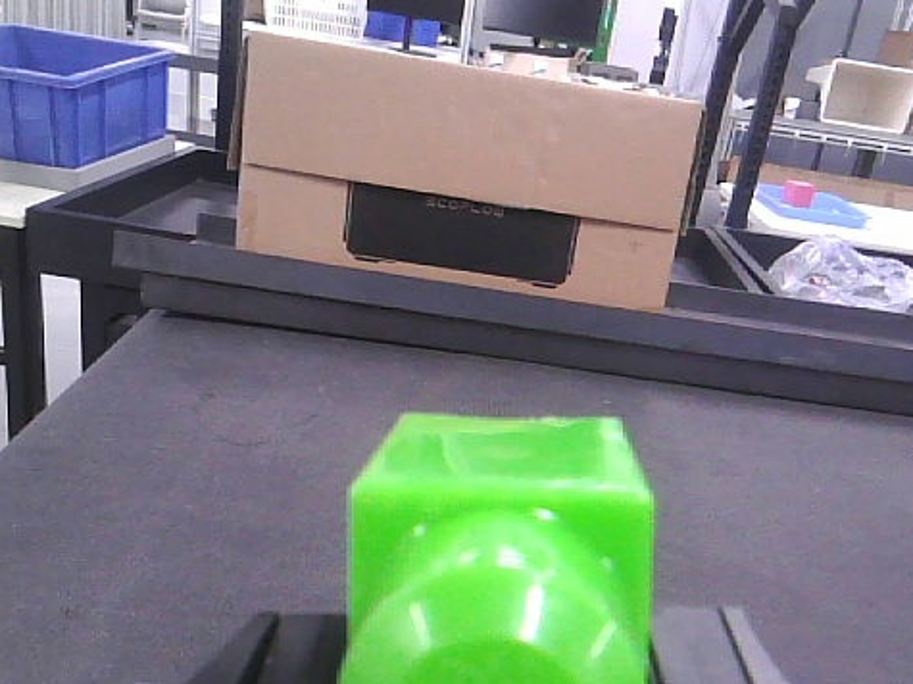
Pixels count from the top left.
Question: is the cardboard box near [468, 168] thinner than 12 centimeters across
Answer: no

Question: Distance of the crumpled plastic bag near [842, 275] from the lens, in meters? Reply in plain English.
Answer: The distance between the lens and the crumpled plastic bag near [842, 275] is 1.659 meters.

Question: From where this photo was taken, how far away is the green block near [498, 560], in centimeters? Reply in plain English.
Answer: The distance from the camera to the green block near [498, 560] is 8.5 centimeters.

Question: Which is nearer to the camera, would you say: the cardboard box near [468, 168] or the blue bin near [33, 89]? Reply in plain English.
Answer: Comparing the cardboard box near [468, 168] and the blue bin near [33, 89], the smaller distance from the camera belongs to the cardboard box.

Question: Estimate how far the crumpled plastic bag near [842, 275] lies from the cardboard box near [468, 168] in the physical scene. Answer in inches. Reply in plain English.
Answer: In the real scene, the cardboard box near [468, 168] and the crumpled plastic bag near [842, 275] are separated by 37.8 inches, point to point.

